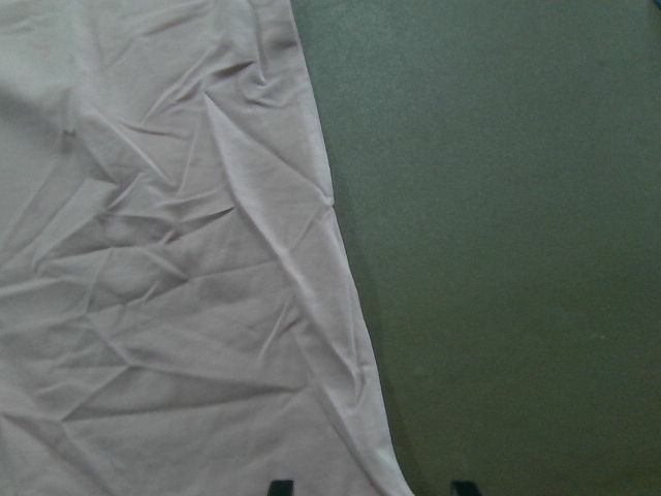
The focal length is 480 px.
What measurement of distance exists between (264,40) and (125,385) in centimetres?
16.4

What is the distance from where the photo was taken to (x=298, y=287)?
19.0 centimetres

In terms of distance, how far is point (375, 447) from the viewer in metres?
0.173

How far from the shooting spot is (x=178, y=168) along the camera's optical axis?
0.680 feet

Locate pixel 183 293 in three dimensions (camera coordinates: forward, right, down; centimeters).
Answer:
(19.3, -6.0, 1.9)

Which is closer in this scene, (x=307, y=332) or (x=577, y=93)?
(x=307, y=332)

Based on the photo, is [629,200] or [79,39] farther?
[79,39]

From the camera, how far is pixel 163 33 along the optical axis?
22.1 centimetres

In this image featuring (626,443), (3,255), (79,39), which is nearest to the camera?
(626,443)

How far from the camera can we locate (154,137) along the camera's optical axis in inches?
8.31

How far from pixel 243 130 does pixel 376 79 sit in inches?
2.58

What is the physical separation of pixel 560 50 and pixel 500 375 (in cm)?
15.2

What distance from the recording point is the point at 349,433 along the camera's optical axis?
175 millimetres

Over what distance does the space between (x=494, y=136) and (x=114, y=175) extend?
0.547 feet

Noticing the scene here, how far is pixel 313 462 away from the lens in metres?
0.175

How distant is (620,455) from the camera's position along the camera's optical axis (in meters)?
0.175

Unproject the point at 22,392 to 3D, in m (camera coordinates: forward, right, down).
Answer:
(0.184, -0.120, 0.056)

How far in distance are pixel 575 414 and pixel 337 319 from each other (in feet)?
0.316

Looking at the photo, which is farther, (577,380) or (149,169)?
(149,169)

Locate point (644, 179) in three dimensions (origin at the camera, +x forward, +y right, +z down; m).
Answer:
(0.204, 0.134, -0.029)

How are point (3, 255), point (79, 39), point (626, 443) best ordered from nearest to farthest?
1. point (626, 443)
2. point (3, 255)
3. point (79, 39)

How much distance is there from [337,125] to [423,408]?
12.4 centimetres

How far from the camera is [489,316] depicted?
0.190 m
